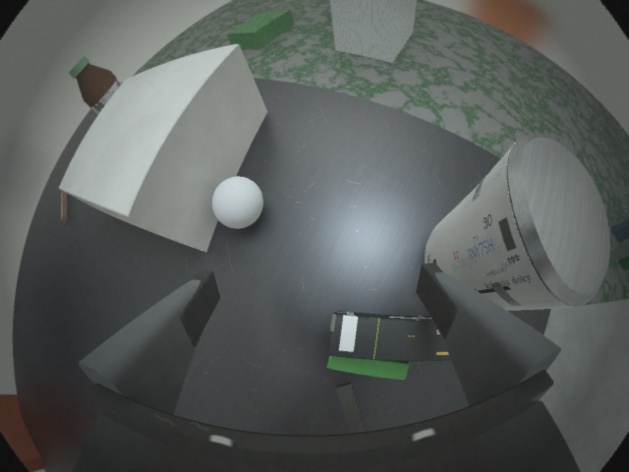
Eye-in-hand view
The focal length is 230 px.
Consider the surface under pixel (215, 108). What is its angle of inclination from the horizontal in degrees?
Around 90°.
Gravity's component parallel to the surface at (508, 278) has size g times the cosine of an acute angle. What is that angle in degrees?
Around 0°.
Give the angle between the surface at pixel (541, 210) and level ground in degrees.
Around 0°.
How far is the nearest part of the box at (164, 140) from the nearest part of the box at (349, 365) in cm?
Around 12.7 cm.
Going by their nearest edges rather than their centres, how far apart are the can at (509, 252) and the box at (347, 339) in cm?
Around 0.9 cm.
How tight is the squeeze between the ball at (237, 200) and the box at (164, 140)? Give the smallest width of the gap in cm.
Around 0.6 cm.
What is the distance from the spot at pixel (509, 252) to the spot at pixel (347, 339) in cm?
Around 8.2 cm.
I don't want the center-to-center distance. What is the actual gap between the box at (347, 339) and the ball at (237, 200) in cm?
Around 8.7 cm.
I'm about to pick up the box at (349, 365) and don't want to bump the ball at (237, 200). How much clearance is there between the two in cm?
Around 10.6 cm.
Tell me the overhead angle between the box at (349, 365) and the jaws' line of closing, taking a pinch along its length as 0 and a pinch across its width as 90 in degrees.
Around 14°.
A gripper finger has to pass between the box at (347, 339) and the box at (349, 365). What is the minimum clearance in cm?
Around 0.5 cm.
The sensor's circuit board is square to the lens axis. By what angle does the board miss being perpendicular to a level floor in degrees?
Around 72°.
